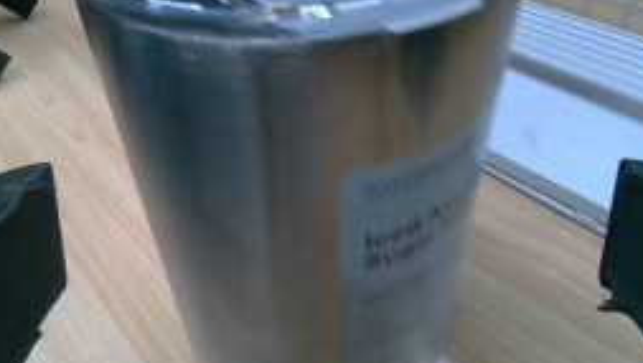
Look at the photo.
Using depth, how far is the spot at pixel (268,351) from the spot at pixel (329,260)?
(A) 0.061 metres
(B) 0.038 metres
(B)
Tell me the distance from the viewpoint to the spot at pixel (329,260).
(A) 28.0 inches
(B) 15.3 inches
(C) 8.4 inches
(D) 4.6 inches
(D)
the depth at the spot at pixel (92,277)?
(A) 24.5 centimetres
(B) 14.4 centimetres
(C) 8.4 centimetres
(A)
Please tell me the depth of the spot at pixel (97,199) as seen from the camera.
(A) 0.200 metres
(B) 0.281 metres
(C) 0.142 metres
(B)
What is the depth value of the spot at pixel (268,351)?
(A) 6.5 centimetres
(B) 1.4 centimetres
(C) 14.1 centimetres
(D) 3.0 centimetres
(C)
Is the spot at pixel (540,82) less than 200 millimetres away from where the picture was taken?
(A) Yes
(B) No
(B)
